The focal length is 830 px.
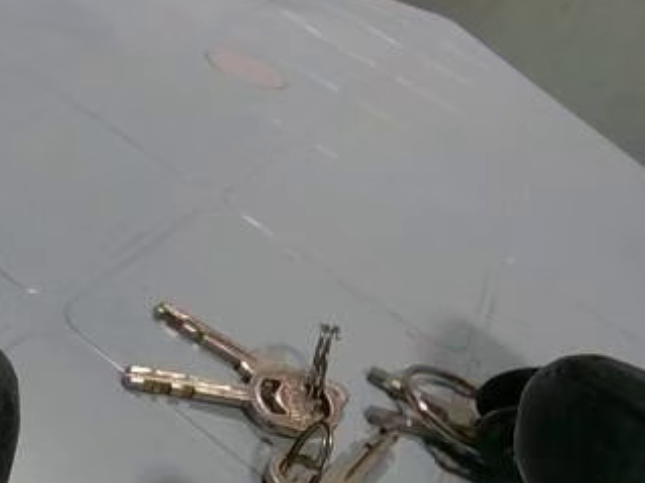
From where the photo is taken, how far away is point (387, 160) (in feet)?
1.430

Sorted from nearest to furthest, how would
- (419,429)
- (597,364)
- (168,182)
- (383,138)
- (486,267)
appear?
(597,364) < (419,429) < (168,182) < (486,267) < (383,138)

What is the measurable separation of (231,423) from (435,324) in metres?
0.115

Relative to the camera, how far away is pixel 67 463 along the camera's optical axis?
6.50 inches

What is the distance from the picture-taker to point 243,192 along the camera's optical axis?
323 millimetres

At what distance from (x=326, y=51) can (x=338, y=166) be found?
218 millimetres

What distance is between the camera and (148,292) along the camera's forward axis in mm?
233

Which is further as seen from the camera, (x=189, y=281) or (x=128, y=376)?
(x=189, y=281)

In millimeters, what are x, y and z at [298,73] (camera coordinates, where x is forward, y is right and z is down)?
(512, -16, -101)

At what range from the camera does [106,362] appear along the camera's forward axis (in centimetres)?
19.8

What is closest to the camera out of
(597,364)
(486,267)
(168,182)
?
(597,364)

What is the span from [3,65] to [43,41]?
49 millimetres

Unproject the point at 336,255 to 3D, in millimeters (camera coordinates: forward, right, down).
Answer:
(309, 5, 6)

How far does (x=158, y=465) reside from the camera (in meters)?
0.177

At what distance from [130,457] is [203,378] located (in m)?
0.035

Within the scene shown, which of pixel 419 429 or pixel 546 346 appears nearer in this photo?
pixel 419 429

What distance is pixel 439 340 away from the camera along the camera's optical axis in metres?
0.286

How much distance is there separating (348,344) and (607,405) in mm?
169

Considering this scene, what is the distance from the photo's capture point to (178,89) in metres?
0.398

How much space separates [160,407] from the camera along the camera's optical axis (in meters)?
0.194

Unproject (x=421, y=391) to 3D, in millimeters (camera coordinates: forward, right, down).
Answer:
(251, 30, 46)

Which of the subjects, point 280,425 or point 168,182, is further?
point 168,182

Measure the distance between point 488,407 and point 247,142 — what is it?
18.4 cm
